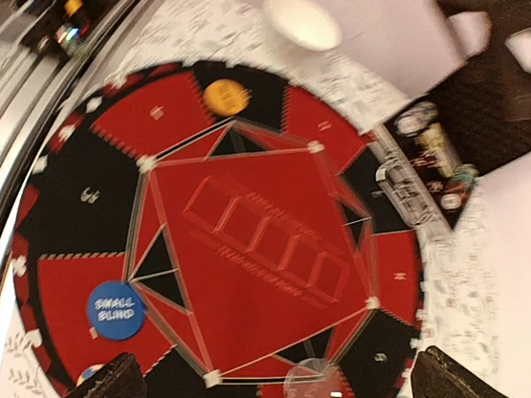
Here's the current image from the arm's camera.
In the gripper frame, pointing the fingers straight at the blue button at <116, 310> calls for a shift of 0.128 metres to the left and 0.089 metres down.
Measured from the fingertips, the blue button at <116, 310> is 0.193 metres away.
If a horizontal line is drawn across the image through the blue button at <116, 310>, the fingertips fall below it.
